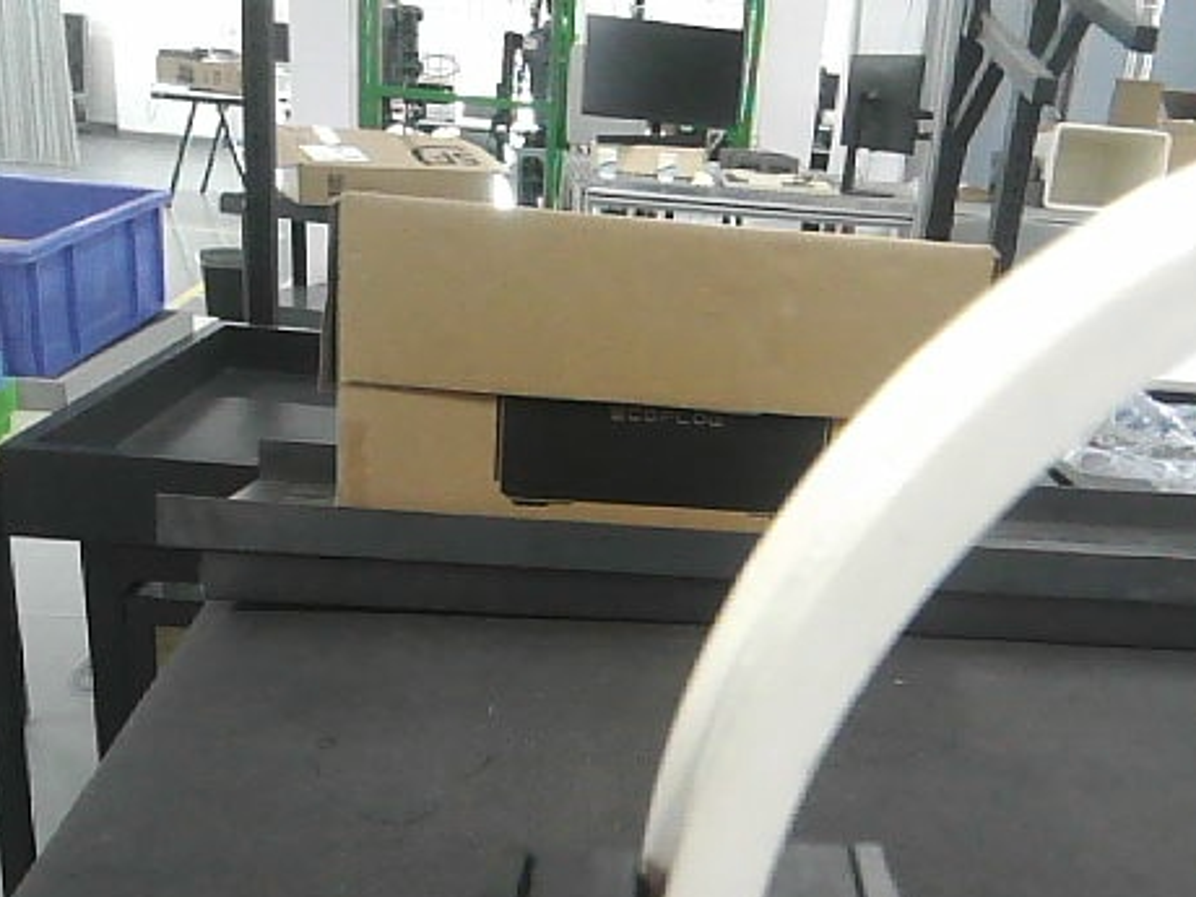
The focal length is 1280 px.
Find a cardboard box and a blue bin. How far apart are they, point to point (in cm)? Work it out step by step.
Cardboard box: at (622, 370), depth ≈ 89.9 cm
Blue bin: at (37, 271), depth ≈ 139.9 cm
Difference in the image plane ≈ 67.6 cm
Depth difference = 139.9 - 89.9 = 50.0 cm
Total distance = √(difference in the image plane² + depth difference²) = √(67.6² + 50.0²) = 84.1 cm
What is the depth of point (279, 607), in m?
0.93
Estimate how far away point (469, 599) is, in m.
0.93
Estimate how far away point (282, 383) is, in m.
1.72
